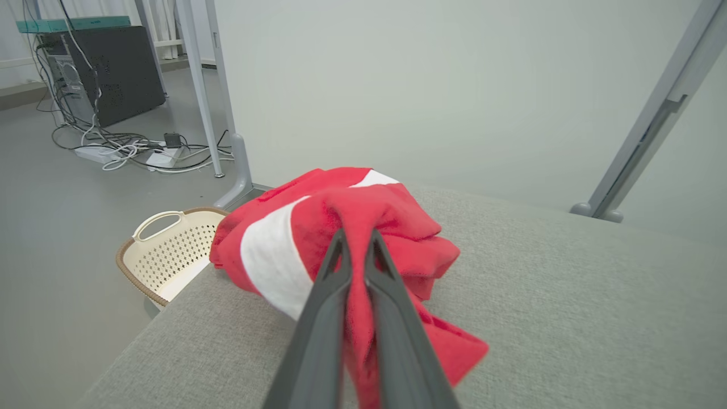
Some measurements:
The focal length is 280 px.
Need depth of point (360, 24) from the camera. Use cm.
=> The z-distance from the camera to point (360, 24) is 59.4cm.
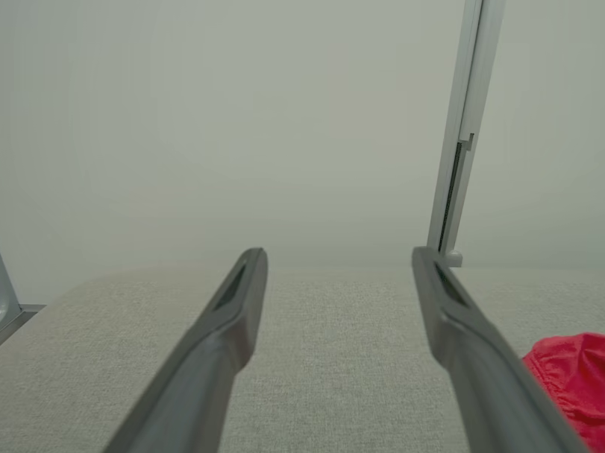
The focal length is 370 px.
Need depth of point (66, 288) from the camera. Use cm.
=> The z-distance from the camera to point (66, 288) is 90.4cm.
